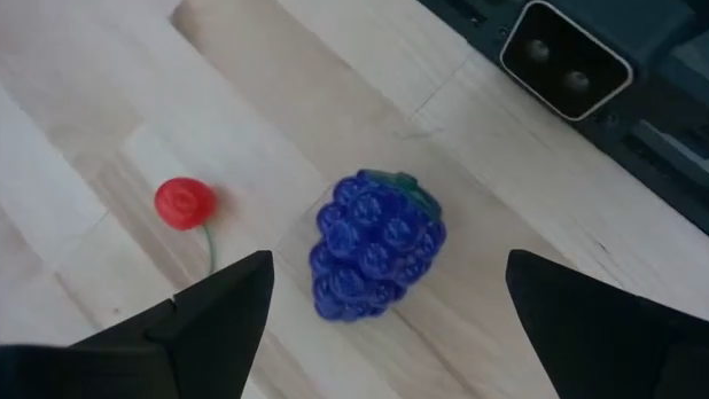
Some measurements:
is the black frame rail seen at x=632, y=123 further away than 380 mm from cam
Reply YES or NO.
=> NO
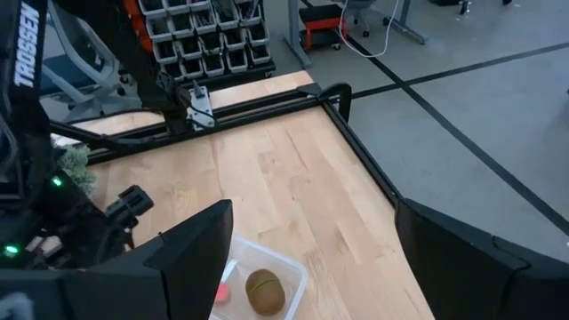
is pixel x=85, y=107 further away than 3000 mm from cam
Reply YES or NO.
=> NO
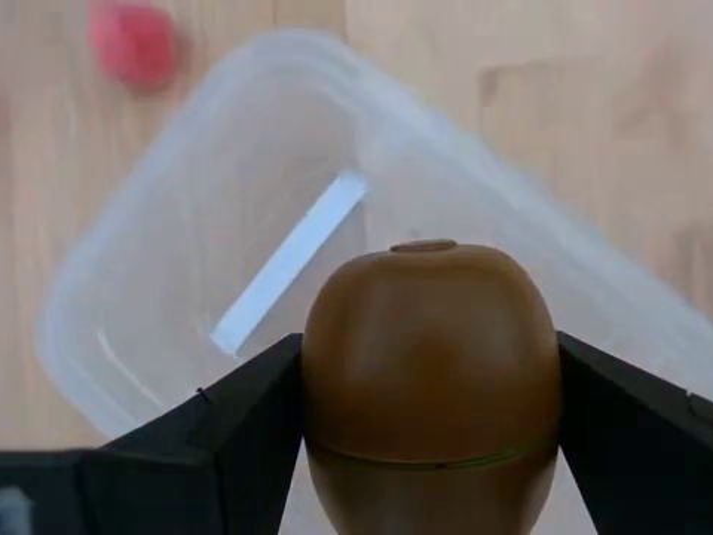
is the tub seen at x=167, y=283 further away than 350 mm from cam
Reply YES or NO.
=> NO
